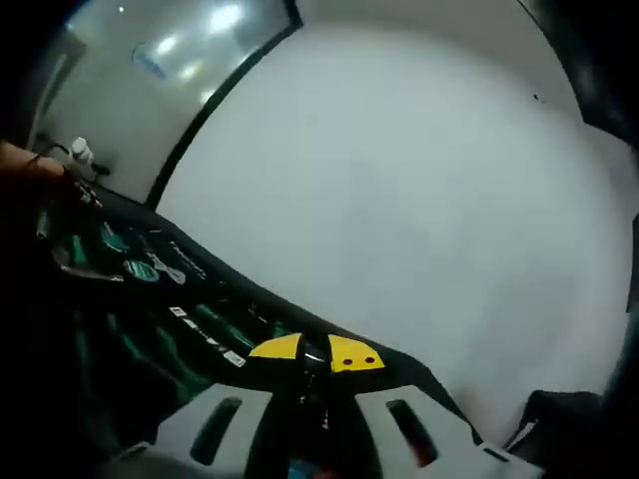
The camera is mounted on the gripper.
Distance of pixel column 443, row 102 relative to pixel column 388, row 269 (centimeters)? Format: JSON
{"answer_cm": 72.5}
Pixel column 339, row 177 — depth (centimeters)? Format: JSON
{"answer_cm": 62.7}
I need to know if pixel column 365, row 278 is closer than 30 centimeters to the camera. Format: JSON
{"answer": false}
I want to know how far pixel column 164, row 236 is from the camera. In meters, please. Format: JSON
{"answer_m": 0.400}
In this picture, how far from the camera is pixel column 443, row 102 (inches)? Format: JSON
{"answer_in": 24.2}
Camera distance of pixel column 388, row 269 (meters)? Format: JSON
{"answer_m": 0.552}
